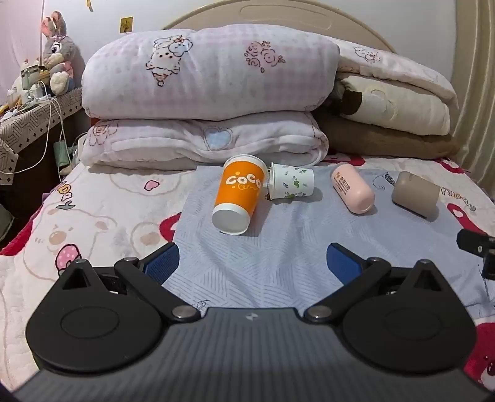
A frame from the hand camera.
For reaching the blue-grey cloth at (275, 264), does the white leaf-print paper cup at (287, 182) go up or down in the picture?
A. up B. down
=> B
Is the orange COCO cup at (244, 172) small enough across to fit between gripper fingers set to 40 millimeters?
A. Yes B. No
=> B
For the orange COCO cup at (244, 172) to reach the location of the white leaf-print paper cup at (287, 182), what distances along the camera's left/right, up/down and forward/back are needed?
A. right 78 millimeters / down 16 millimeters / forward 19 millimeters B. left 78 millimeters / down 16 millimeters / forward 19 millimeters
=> A
